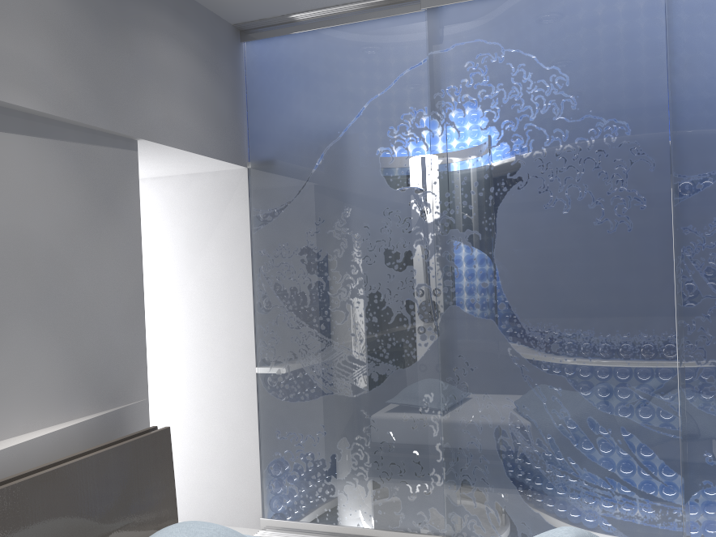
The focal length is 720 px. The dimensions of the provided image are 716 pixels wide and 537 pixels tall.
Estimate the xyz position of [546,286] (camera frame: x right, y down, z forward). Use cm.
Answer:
(88, 8, 336)

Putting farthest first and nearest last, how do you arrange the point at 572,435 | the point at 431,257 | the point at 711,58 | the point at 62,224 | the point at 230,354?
the point at 230,354, the point at 431,257, the point at 572,435, the point at 711,58, the point at 62,224

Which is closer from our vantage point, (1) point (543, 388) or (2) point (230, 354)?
(1) point (543, 388)

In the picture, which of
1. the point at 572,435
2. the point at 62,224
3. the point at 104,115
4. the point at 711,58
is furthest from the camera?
the point at 572,435

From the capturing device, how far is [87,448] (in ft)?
8.54

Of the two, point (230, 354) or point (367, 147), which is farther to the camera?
point (230, 354)

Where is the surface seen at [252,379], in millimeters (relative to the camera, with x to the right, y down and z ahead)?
(-585, 613, 3949)

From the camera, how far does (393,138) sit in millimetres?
3634

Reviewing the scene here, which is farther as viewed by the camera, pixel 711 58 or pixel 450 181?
pixel 450 181

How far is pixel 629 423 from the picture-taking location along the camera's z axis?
324 cm

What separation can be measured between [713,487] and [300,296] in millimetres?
2123

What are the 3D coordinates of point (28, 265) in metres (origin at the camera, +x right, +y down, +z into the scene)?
(-1.13, -0.01, 2.45)

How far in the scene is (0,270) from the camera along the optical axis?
7.66 feet

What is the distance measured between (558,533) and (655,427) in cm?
126

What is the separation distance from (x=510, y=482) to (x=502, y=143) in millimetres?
1610

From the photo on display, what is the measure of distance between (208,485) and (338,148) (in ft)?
6.65

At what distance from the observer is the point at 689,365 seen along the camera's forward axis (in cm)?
313

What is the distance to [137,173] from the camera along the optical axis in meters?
3.03

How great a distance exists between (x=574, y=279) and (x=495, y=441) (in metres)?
0.86

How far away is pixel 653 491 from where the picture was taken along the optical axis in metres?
3.21

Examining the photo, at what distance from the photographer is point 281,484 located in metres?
3.87

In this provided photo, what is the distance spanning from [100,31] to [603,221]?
7.48 ft

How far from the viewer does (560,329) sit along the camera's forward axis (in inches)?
132
